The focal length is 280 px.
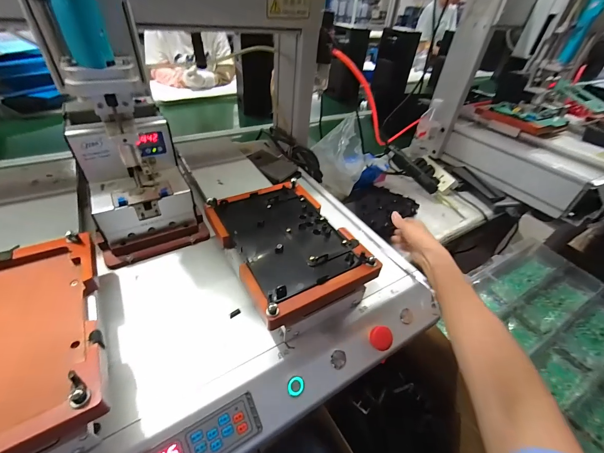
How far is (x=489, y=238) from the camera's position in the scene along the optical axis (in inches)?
34.41

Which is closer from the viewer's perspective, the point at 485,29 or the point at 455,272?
the point at 455,272

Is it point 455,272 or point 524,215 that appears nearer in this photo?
point 455,272

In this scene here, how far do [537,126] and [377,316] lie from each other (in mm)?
841

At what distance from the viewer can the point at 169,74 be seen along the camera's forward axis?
60.05 inches

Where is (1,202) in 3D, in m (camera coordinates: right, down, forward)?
(-0.476, -0.038, 0.442)

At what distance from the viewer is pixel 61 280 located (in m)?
0.320

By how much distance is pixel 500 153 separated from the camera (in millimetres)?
858

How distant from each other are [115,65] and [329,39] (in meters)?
0.397

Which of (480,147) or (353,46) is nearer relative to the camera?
(480,147)

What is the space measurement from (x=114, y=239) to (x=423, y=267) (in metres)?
0.485

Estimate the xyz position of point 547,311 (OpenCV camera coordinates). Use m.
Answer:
(0.558, 0.193, 0.634)

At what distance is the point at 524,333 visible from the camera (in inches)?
23.24

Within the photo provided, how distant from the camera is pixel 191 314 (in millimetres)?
347

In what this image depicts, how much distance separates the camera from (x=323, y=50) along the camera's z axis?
0.540 m

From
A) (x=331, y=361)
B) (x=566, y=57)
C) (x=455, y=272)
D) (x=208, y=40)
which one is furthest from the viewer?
(x=208, y=40)

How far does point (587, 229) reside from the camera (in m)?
1.242

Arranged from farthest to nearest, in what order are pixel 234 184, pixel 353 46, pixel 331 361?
pixel 353 46
pixel 234 184
pixel 331 361

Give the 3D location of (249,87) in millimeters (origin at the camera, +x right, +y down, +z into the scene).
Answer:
(-236, -625, 1250)

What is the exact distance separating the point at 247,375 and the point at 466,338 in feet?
0.905

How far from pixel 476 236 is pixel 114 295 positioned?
3.189ft

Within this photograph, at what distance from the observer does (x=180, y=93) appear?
141.6 cm

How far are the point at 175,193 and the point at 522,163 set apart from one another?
93.6cm
